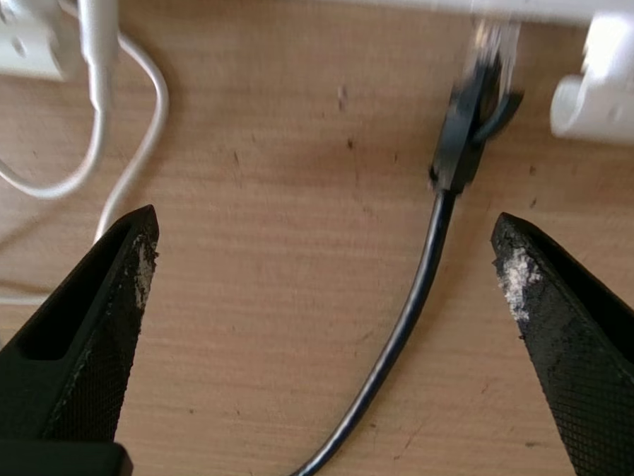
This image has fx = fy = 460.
Question: At what distance from the camera does the spot at (261, 111) appear? No need to be exact.
Answer: Somewhere near 0.14 meters.

Question: Who is nearer to the camera, the spot at (620, 378) or the spot at (249, 389)?
Answer: It looks like the spot at (620, 378) is nearer.

Question: What depth would a depth sensor at the camera report for the spot at (352, 175)? No need to be exact.
Answer: Depth: 0.15 meters.

Question: For the spot at (302, 13) and the spot at (310, 199), whose distance to the camera is larger?
Answer: Probably the spot at (310, 199).

Question: Length of the straight line joining the spot at (249, 389) and the spot at (570, 316)? No need to be exact.
Answer: About 0.13 meters.

Question: If you measured straight from the spot at (620, 378) to the spot at (352, 175) with a ruler, what would you get? No need to be exact.
Answer: They're about 0.09 meters apart.

Question: Give me the depth of the spot at (570, 316). No need to be exact.
Answer: The depth is 0.09 meters.

